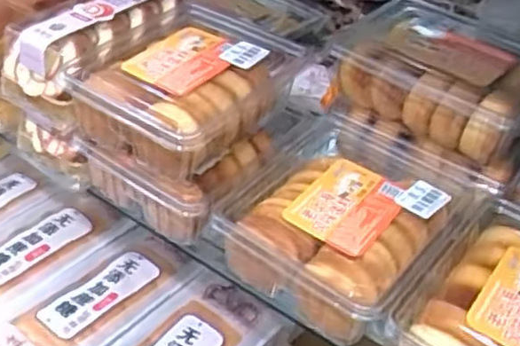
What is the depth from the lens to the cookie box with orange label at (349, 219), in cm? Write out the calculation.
Edges: (405, 143), (273, 302)
Real span across the line of sight ~ 16.8 cm
Span in the image = sqrt((405 - 273)**2 + (302 - 143)**2) = 207 px
Focal length ~ 690 px
Distance from the camera = focal length * real span / span in the image = 690 * 16.8 / 207 = 56.0 cm
